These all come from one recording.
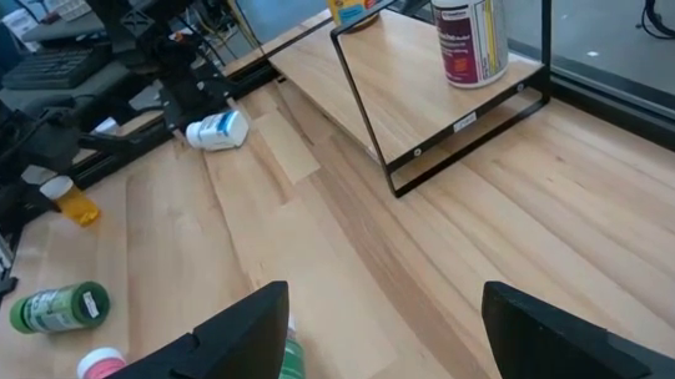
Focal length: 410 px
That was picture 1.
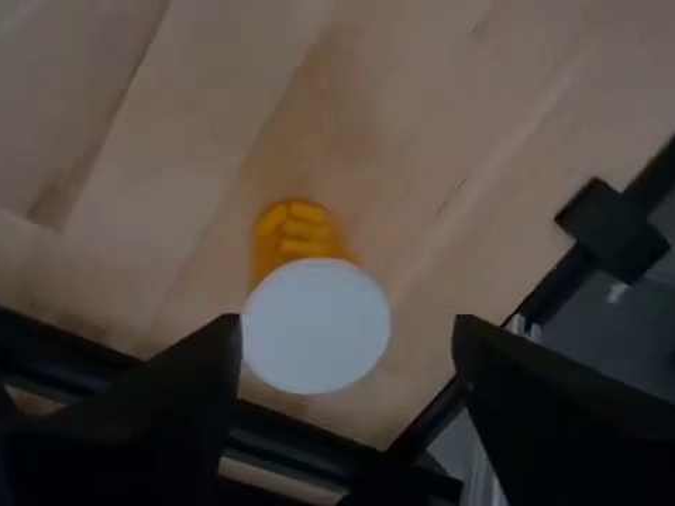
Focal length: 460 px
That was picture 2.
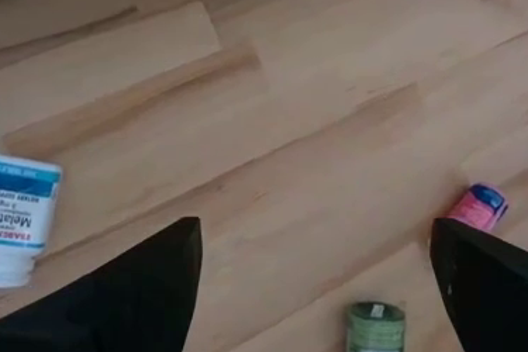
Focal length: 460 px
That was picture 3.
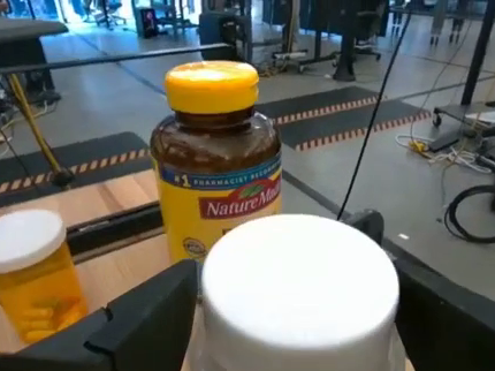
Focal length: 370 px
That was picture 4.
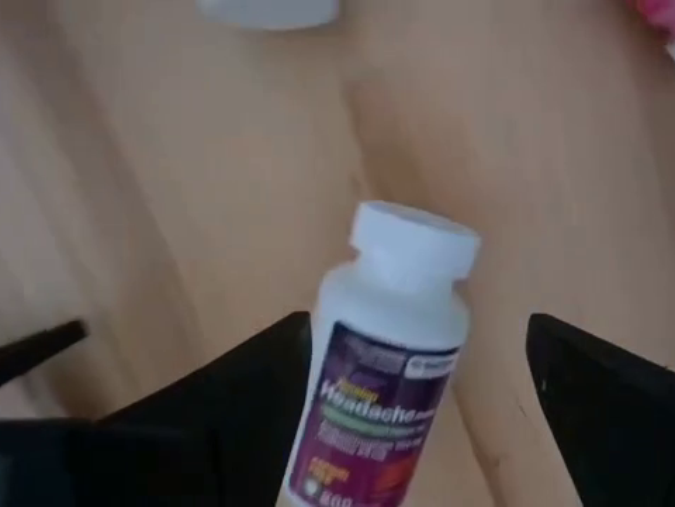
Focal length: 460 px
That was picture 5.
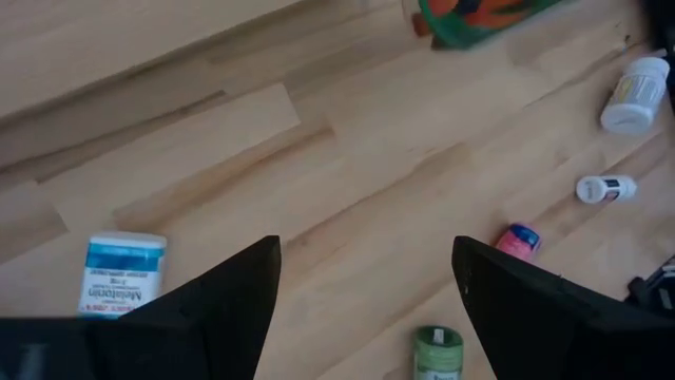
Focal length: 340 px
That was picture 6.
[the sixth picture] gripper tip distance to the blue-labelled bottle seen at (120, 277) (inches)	8.5
